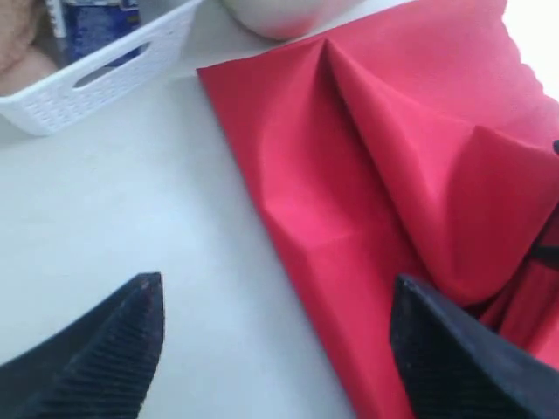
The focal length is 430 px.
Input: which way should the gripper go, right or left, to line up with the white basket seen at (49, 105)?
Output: Left
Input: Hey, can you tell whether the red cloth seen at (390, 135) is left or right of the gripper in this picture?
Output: Right
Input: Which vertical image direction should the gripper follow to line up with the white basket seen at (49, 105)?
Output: Up
